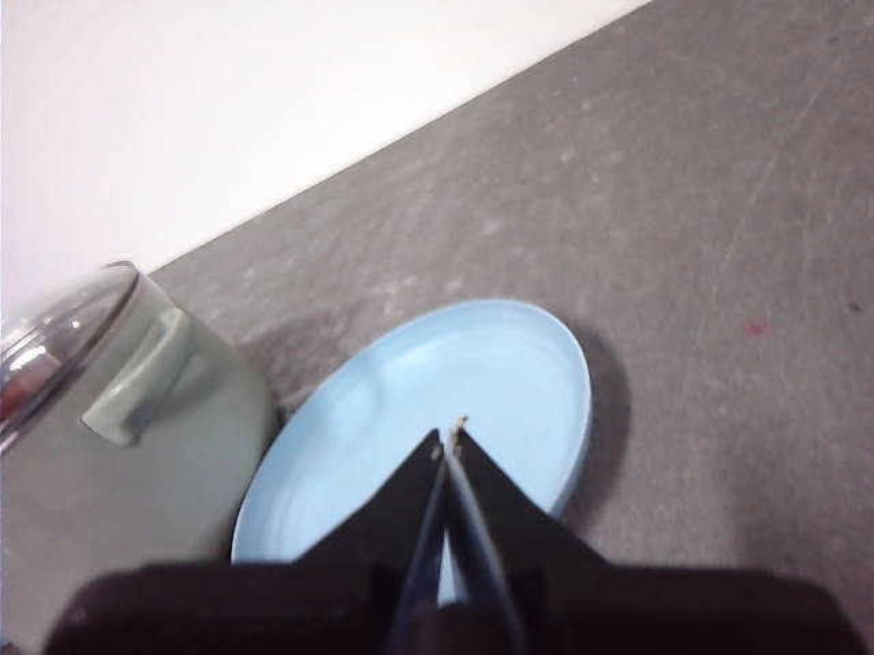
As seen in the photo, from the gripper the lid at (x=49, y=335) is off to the left.
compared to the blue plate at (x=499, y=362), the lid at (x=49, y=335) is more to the left in this shot.
